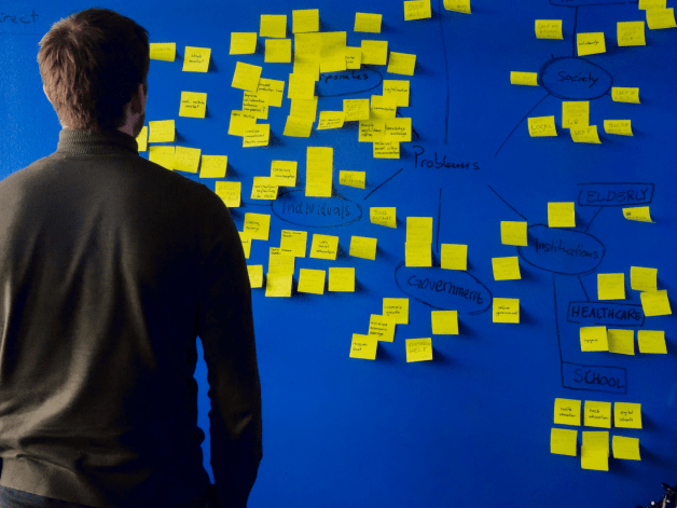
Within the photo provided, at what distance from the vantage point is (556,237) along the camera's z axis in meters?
1.88

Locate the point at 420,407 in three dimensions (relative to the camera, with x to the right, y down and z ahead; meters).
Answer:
(0.28, 0.53, 1.95)

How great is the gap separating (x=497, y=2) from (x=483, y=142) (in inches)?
18.0

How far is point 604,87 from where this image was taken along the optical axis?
1843mm

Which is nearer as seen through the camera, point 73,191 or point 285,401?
point 73,191

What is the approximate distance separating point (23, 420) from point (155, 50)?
1495 mm

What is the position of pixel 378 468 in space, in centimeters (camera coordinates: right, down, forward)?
(14, 75, 198)

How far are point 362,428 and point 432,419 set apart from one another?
0.24 m

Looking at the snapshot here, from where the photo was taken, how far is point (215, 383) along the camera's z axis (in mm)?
995

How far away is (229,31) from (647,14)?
1.37m

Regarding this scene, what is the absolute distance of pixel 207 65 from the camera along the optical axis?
78.0 inches

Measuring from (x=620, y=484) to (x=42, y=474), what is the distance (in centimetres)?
176

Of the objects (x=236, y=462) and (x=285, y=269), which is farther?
(x=285, y=269)

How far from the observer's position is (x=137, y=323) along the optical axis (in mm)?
869

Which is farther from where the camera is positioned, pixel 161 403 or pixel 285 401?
pixel 285 401

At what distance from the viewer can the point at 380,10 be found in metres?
1.91

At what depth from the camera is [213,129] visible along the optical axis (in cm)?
199

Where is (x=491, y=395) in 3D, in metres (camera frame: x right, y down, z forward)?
(0.51, 0.48, 1.92)

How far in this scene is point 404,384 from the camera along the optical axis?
1953 mm

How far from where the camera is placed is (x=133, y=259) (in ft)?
2.81

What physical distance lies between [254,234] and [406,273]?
548mm
